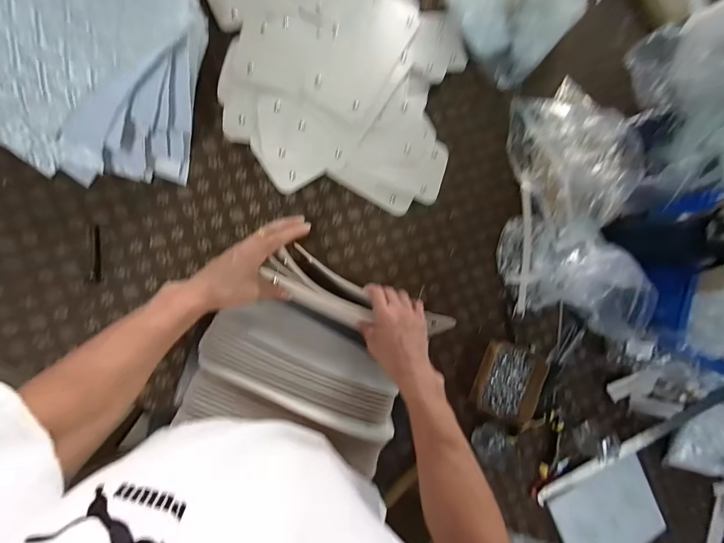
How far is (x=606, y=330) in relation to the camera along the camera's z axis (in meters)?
0.677

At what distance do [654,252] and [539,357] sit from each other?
28.9 cm

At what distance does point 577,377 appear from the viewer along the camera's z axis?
71.1 cm

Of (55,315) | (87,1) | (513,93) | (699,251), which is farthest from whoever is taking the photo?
(513,93)

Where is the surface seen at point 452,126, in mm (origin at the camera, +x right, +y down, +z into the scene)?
(180, -290, 665)

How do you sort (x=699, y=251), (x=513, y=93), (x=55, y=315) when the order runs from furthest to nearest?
(x=513, y=93) > (x=699, y=251) > (x=55, y=315)

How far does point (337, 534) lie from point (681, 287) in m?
0.731

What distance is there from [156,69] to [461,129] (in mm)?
526

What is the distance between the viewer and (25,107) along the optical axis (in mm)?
446

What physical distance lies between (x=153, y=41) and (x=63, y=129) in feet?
0.566

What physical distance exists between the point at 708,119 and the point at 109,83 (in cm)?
109.0

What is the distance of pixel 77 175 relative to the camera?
0.541 meters

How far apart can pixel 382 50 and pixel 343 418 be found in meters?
0.644

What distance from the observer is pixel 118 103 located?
0.451 metres

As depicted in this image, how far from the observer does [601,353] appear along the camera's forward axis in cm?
70.6

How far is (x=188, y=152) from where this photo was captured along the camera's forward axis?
0.568 meters

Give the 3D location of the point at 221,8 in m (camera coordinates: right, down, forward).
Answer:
(-0.247, -0.464, 0.586)

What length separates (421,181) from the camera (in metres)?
0.651

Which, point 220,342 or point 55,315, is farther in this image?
point 55,315

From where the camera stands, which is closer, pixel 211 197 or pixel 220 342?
pixel 220 342

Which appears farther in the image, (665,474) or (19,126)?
(665,474)

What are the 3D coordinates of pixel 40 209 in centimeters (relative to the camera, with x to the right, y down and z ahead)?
(-51.7, -10.0, 53.5)

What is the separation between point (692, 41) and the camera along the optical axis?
74.2 centimetres
